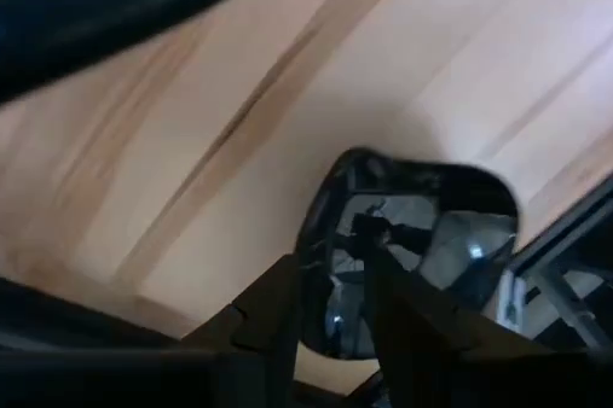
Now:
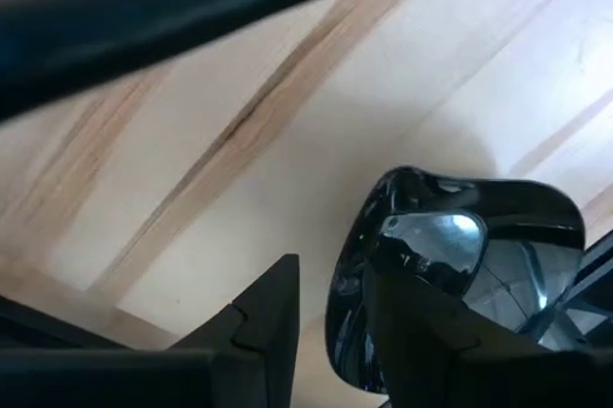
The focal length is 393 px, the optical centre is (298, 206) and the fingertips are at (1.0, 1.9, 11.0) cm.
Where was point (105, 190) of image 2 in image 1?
[120, 192]
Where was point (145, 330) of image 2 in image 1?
[163, 313]
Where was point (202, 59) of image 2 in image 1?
[203, 68]
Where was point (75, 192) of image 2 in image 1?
[95, 194]
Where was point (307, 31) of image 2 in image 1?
[294, 38]
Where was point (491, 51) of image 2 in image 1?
[456, 47]
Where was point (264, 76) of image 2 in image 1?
[257, 81]
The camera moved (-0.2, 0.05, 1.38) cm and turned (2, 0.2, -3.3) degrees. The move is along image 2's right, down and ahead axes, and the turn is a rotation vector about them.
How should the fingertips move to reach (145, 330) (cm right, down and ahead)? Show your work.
Match in image 1: (163, 313)
Lens distortion: small
Without the rotation = (163, 313) rotated by (-2, -0.2, 3.3) degrees = (154, 320)
Shift in y = 320 − 330 = -10 px
Pixels from centre = 320 − 206 = 114 px
Depth = (focal length × move down − pixels from centre × move ahead) ÷ shift = (393 × 0.05 − 114 × 1.38) ÷ (-10) = (19.65 − 157.32) ÷ (-10) = -137.67 ÷ (-10) = 13.8 cm
Right of the camera = (x − centre x) × depth ÷ focal length = (145 − 298) × 13.8 ÷ 393 = -5.4 cm
Down from the camera = (y − centre y) × depth ÷ focal length = (330 − 206) × 13.8 ÷ 393 = 4.4 cm
Offset = (right, down, depth) − fingertips = (-5.4, 4.4, 13.8) − (1.0, 1.9, 11.0) = (-6.4, 2.5, 2.8) cm
Between the fingers? no
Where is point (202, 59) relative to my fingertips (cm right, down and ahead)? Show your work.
Match in image 1: (203, 68)
Lens distortion: small
Without the rotation = (203, 68) rotated by (-2, -0.2, 3.3) degrees = (210, 78)
Shift in y = 78 − 59 = 19 px
Pixels from centre = 78 − 206 = -128 px
Depth = (focal length × move down − pixels from centre × move ahead) ÷ shift = (393 × 0.05 − (-128) × 1.38) ÷ 19 = (19.65 − (-176.64)) ÷ 19 = 196.29 ÷ 19 = 10.3 cm
Right of the camera = (x − centre x) × depth ÷ focal length = (202 − 298) × 10.3 ÷ 393 = -2.5 cm
Down from the camera = (y − centre y) × depth ÷ focal length = (59 − 206) × 10.3 ÷ 393 = -3.9 cm
Offset = (right, down, depth) − fingertips = (-2.5, -3.9, 10.3) − (1.0, 1.9, 11.0) = (-3.5, -5.8, -0.7) cm
Between the fingers? no
